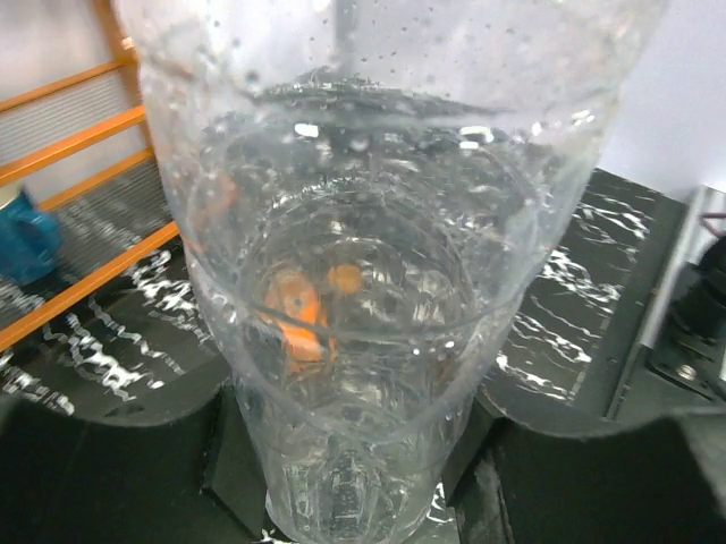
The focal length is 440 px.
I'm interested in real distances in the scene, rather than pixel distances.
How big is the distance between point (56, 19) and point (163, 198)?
24.0 centimetres

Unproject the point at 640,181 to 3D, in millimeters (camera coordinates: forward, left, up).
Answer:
(755, -475, 163)

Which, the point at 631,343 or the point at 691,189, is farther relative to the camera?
the point at 691,189

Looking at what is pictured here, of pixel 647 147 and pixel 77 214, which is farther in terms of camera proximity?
pixel 647 147

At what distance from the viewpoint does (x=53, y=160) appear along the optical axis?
1.477 ft

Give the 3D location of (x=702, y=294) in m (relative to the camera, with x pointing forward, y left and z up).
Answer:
(0.489, -0.378, -0.020)

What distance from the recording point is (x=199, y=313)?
0.52 metres

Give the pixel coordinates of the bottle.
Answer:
(363, 261)

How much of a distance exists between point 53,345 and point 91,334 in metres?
0.04

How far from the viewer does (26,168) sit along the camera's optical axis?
17.15 inches

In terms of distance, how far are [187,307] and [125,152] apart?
32.4 cm

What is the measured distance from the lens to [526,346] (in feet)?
1.65

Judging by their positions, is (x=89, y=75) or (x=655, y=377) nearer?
(x=655, y=377)

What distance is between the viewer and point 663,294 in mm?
563

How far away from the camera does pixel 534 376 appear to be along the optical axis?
0.48 m

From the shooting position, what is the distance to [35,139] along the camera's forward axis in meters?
0.55

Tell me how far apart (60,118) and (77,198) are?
11.8cm

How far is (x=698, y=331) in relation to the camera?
1.659 ft
